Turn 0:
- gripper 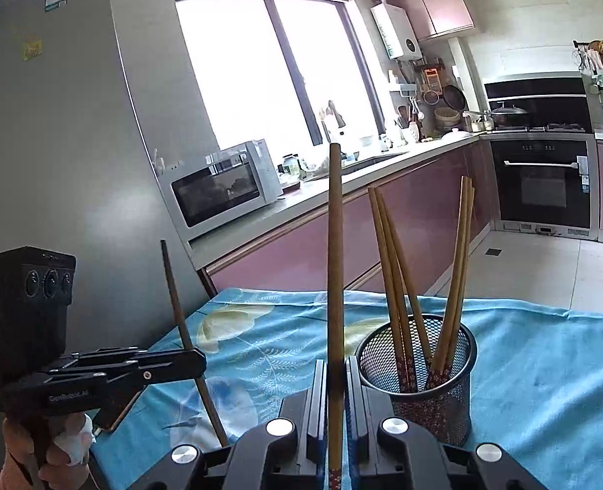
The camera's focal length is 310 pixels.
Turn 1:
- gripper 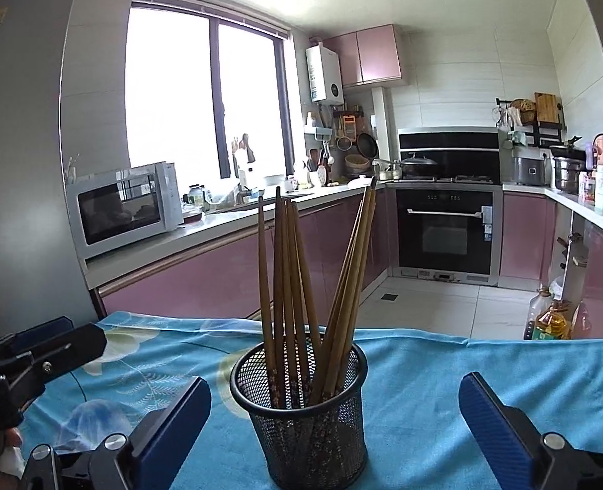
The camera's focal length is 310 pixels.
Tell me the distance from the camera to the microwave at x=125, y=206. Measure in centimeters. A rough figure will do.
90 cm
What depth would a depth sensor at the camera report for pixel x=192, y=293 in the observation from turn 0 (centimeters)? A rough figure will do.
70 cm
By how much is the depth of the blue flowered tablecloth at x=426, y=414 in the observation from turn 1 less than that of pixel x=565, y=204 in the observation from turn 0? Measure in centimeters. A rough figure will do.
135 cm
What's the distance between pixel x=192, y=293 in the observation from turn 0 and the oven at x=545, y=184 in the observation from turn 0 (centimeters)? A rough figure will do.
230 cm
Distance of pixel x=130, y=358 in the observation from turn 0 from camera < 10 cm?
No
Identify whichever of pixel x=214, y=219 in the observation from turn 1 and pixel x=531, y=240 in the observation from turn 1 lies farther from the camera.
Pixel x=531, y=240 in the observation from turn 1
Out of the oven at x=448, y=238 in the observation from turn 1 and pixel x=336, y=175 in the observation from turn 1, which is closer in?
The oven at x=448, y=238 in the observation from turn 1
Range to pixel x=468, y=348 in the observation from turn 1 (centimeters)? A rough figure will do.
31 cm
